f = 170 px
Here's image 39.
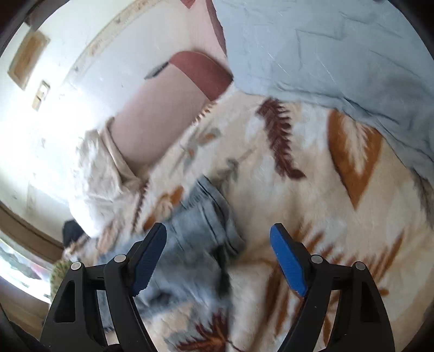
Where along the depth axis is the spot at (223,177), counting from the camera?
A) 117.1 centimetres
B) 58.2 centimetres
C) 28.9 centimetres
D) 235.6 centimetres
C
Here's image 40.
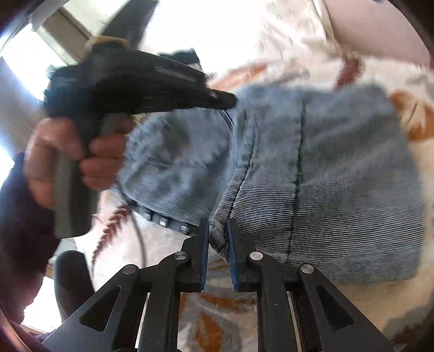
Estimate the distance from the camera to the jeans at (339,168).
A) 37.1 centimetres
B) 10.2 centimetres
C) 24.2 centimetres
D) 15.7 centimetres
B
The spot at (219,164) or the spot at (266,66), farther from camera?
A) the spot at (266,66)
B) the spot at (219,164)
A
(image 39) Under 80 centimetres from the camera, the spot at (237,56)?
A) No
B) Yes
B
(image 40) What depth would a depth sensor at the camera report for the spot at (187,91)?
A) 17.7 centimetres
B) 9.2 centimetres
B
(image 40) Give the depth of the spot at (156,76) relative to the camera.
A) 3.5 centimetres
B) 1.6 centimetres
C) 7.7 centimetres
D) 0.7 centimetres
C
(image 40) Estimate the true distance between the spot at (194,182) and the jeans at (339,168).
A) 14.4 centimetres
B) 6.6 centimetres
A
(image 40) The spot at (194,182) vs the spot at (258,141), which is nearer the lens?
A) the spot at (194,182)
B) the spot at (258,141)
B
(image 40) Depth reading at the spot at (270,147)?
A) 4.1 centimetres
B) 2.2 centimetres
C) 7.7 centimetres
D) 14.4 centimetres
D
